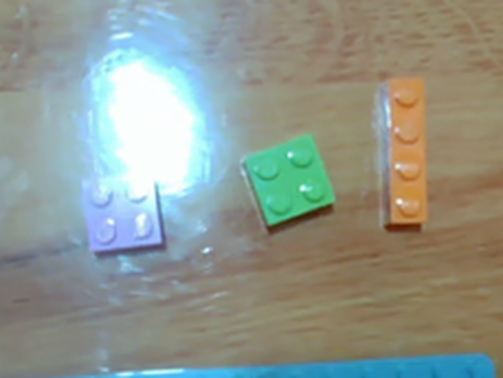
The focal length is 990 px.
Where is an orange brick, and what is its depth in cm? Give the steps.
Position in the image: (405, 99)
Opposite edges: (402, 78), (406, 225)
Span in pixels = √((406 − 402)² + (225 − 78)²) = 147 px
True span ≈ 3.2 cm
Depth = focal length × true span ÷ span in pixels = 990 × 3.2 ÷ 147 = 21.6 cm
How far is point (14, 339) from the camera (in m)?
0.22
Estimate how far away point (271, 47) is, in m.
0.23
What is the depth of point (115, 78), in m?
0.23
